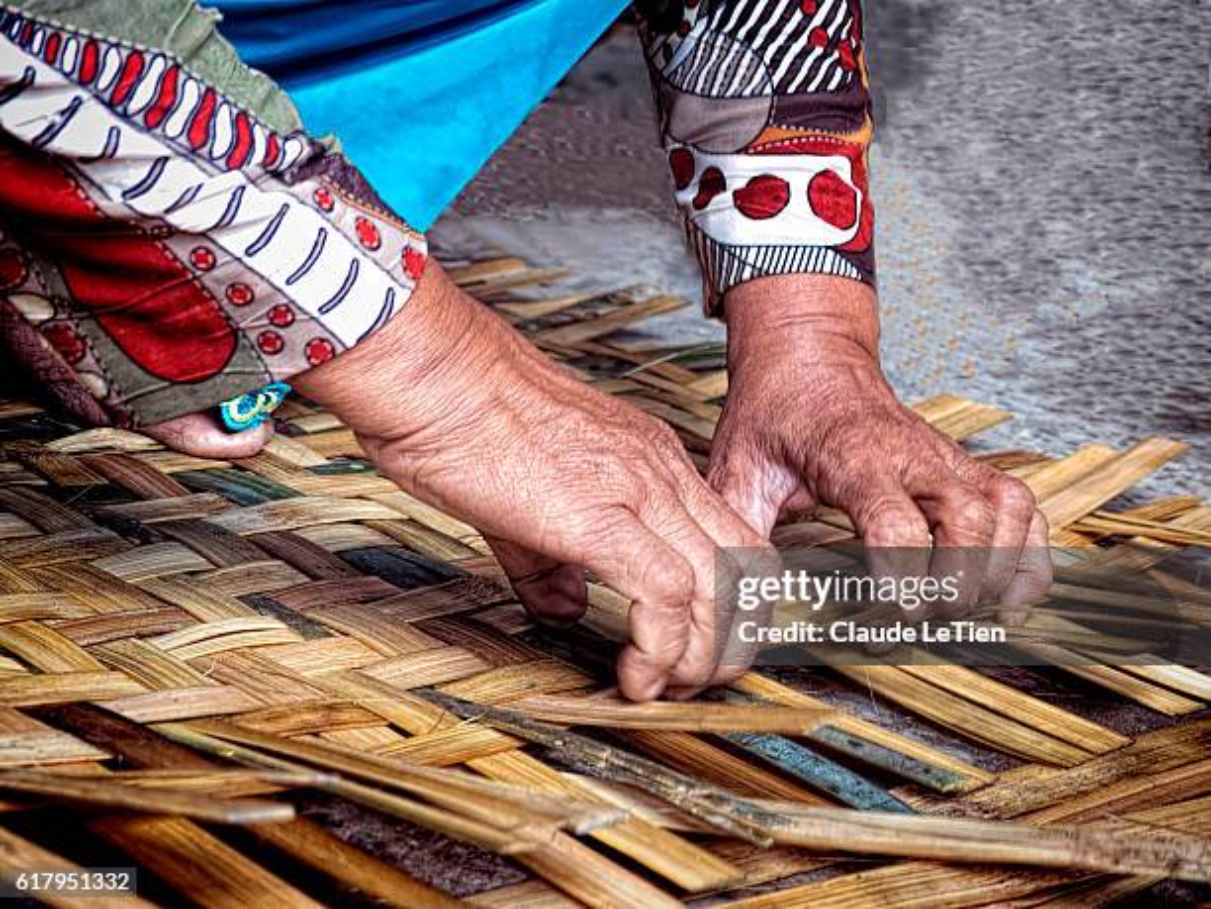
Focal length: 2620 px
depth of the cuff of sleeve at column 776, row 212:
1.394 m
